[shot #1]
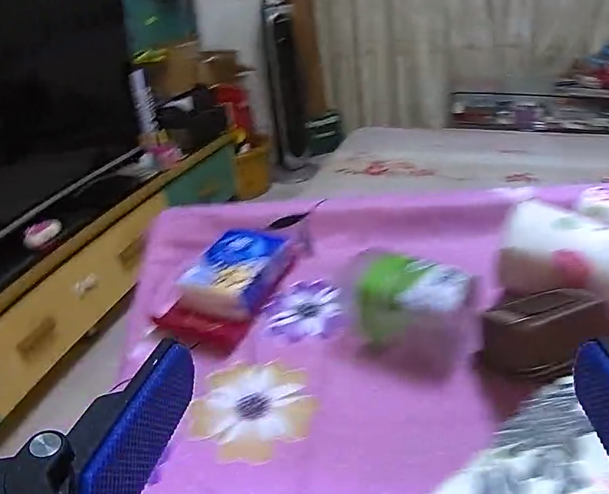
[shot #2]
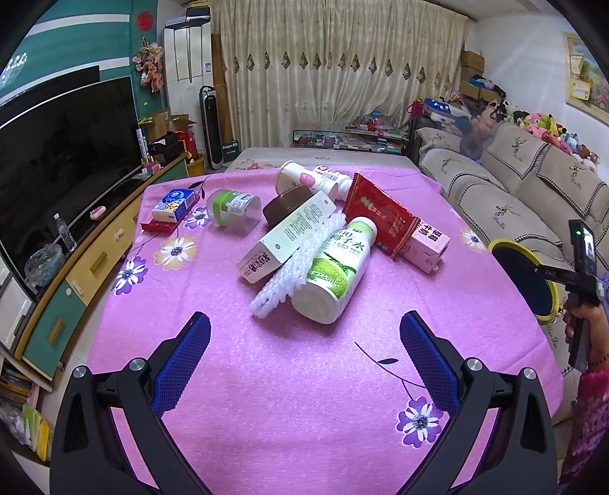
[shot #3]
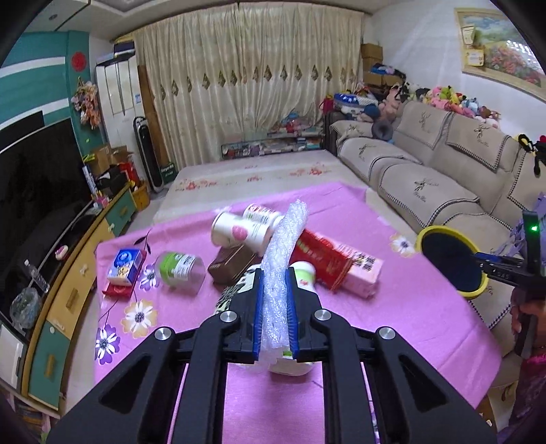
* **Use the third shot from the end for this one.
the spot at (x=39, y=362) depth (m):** 1.21
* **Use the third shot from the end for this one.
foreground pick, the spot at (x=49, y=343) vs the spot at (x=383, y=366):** spot at (x=383, y=366)
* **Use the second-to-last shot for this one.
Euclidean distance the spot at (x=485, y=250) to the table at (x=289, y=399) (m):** 0.38
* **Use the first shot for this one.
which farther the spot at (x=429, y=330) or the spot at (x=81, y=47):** spot at (x=81, y=47)
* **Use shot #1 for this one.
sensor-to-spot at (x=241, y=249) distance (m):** 0.35
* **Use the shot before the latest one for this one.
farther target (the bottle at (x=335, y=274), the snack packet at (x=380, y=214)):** snack packet
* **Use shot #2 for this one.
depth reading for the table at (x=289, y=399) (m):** 0.17
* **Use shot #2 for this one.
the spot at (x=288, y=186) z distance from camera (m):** 0.35
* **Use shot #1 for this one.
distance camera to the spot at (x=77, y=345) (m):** 1.46
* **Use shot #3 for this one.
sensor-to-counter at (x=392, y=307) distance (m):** 0.25
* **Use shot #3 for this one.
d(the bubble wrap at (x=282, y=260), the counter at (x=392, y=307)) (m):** 0.24
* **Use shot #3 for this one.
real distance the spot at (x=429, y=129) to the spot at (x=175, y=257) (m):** 2.13
